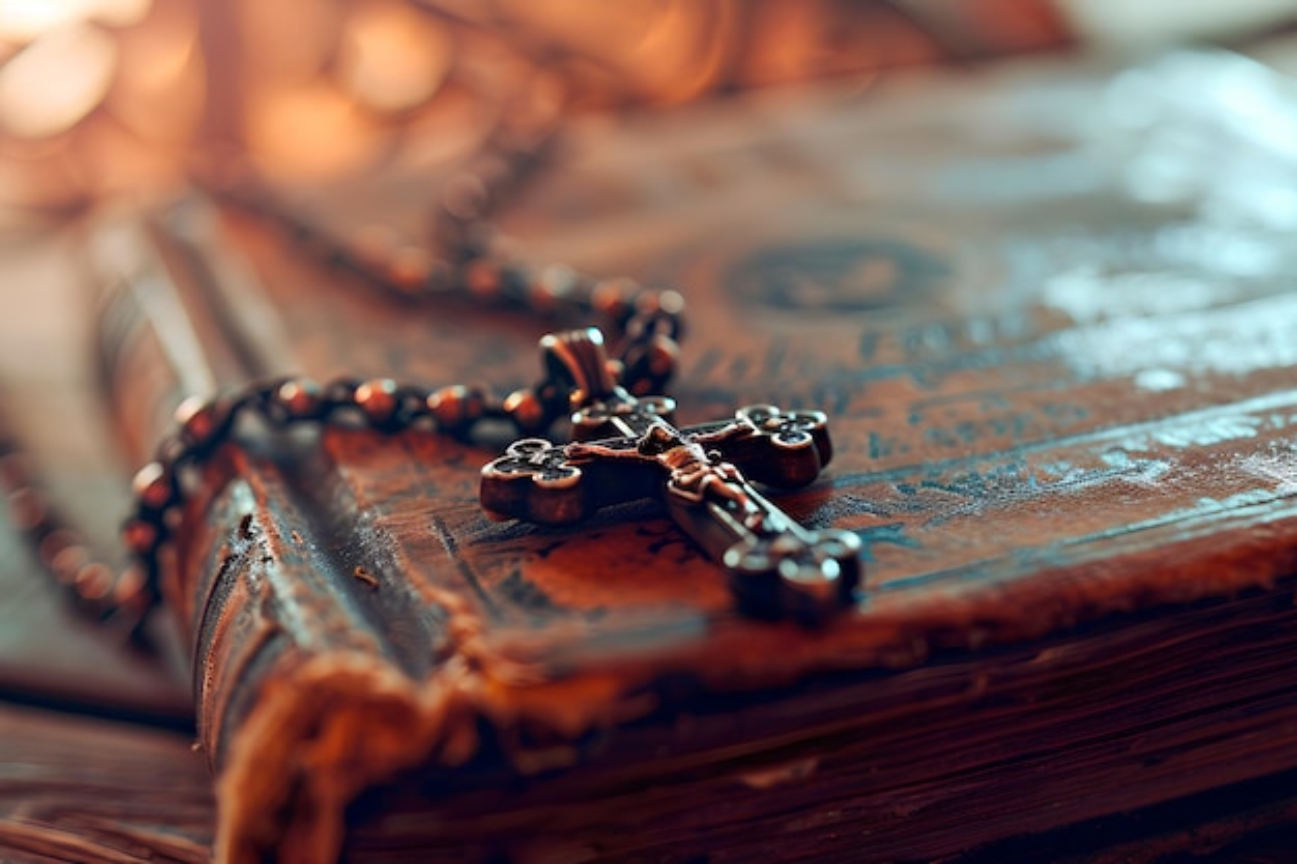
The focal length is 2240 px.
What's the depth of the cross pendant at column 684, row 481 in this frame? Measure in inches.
8.1 in
